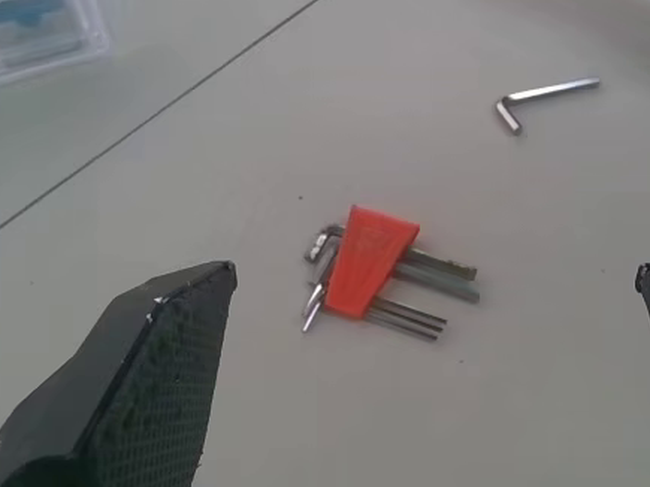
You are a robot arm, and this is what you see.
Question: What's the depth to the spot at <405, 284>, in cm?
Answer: That's 22.9 cm.

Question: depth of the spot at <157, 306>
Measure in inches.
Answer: About 3.0 in from the camera.

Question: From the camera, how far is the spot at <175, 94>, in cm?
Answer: Close to 31.0 cm.

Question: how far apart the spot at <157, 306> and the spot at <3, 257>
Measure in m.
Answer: Best guess: 0.197 m.

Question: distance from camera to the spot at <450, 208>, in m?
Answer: 0.253 m.

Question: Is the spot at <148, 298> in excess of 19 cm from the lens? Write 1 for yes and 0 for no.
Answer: 0

